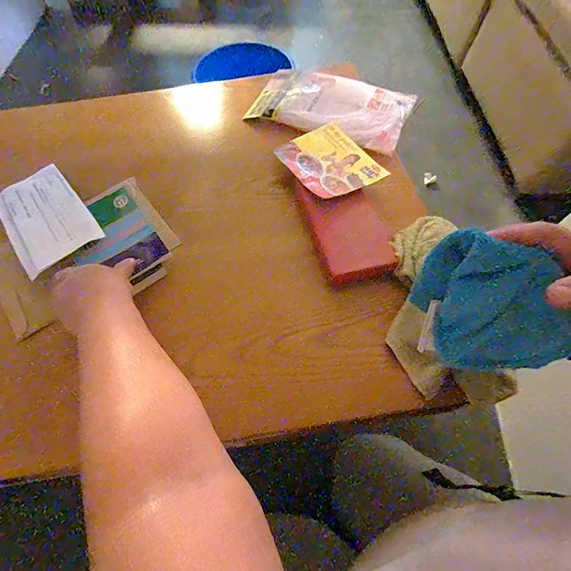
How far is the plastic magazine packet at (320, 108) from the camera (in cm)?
54.4
